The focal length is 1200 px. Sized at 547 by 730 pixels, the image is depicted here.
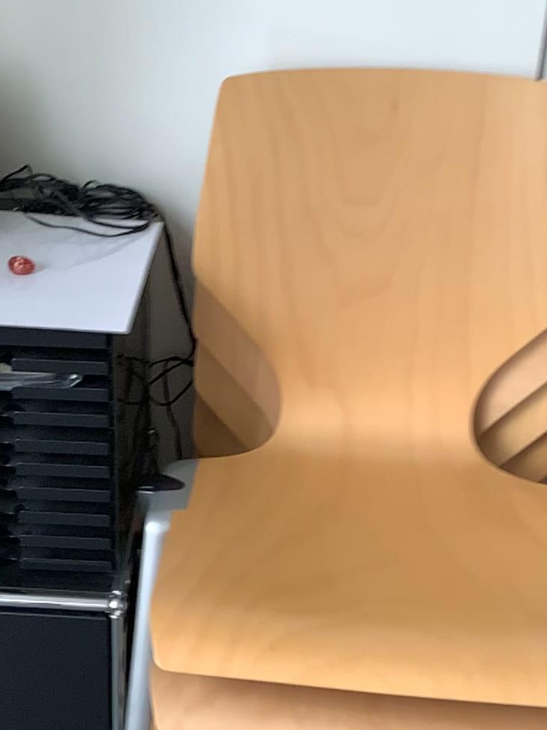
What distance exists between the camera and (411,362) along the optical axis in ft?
4.53

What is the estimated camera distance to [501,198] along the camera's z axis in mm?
1331

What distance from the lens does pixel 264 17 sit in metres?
1.35

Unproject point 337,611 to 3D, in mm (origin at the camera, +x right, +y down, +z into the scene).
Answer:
(56, 218, 1078)

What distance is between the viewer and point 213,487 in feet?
4.22

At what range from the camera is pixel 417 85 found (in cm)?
133

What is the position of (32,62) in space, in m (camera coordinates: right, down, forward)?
(-0.29, -0.36, 1.40)

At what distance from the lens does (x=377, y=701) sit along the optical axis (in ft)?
3.56

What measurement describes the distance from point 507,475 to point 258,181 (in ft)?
1.43

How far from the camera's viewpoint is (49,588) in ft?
4.21

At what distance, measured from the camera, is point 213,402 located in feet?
4.74

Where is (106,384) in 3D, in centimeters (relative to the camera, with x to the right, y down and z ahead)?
(-17, 2, 121)

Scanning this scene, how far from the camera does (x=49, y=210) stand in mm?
1388
